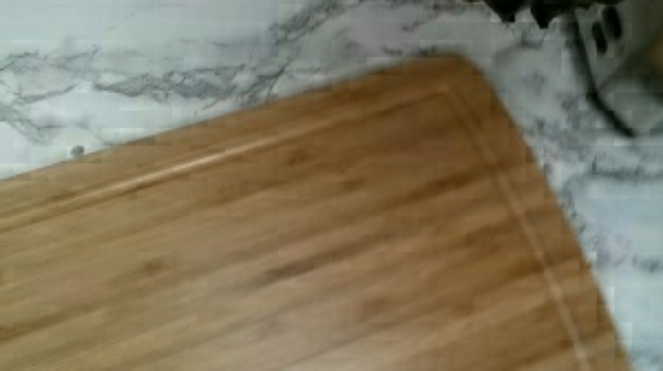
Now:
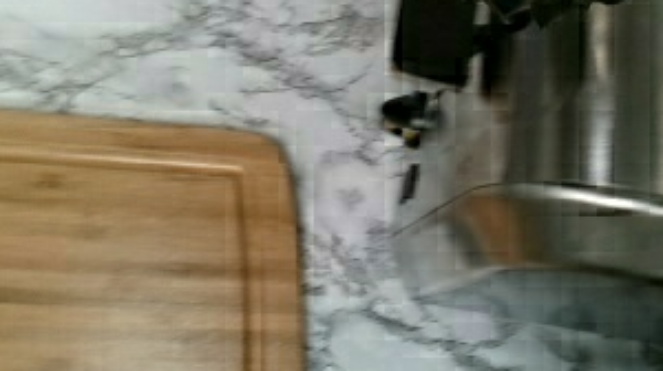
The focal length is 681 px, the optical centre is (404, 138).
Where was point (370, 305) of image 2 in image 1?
[593, 165]
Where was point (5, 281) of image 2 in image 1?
[303, 250]
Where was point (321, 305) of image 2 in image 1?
[555, 181]
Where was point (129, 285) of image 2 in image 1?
[403, 216]
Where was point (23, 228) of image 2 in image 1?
[296, 202]
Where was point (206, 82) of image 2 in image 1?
[372, 34]
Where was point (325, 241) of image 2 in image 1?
[531, 127]
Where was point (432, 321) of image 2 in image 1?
[650, 158]
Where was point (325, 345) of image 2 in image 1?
[573, 211]
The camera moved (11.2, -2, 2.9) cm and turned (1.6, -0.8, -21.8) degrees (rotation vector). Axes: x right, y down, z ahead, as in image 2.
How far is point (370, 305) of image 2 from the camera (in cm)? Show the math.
In image 1: (593, 165)
Lens distortion: small
Without the rotation = (593, 165) rotated by (-1.6, 0.8, 21.8) degrees = (576, 254)
Shift in x = 576 − 370 = 206 px
Pixels from centre = 576 − 404 = 172 px
Depth = (focal length × move right − pixels from centre × move ahead) ÷ shift = (681 × 11.2 − 172 × 2.9) ÷ 206 = (7627.2 − 498.8) ÷ 206 = 7128.4 ÷ 206 = 34.6 cm
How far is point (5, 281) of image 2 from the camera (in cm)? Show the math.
In image 1: (303, 250)
Lens distortion: small
Without the rotation = (303, 250) rotated by (-1.6, 0.8, 21.8) degrees = (274, 225)
Shift in x = 274 − 5 = 269 px
Pixels from centre = 274 − 404 = -130 px
Depth = (focal length × move right − pixels from centre × move ahead) ÷ shift = (681 × 11.2 − (-130) × 2.9) ÷ 269 = (7627.2 − (-377)) ÷ 269 = 8004.2 ÷ 269 = 29.8 cm
